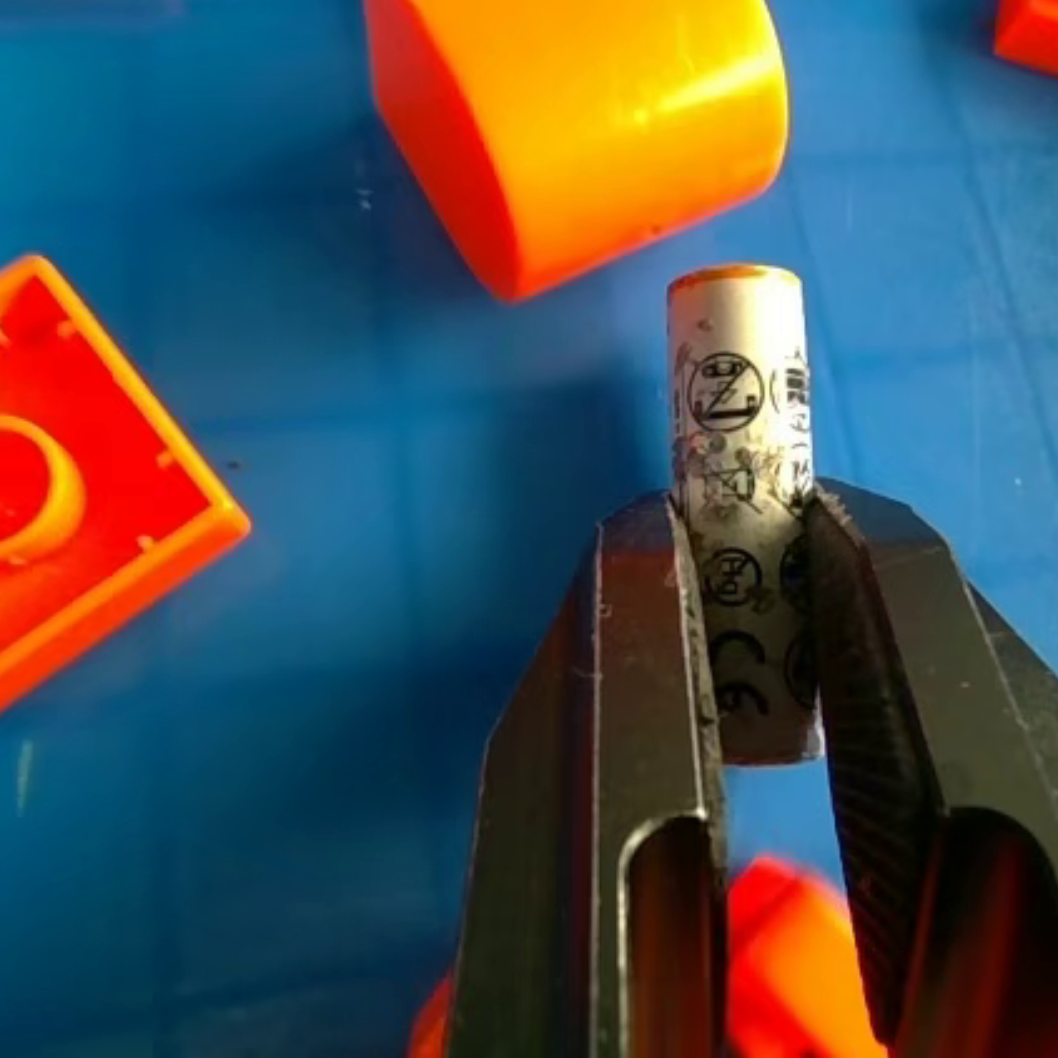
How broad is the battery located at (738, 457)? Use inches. Around 0.4 in, I'd say.
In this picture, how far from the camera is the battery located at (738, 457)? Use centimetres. 9.3 cm.
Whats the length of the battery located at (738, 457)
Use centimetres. That's around 4.7 cm.
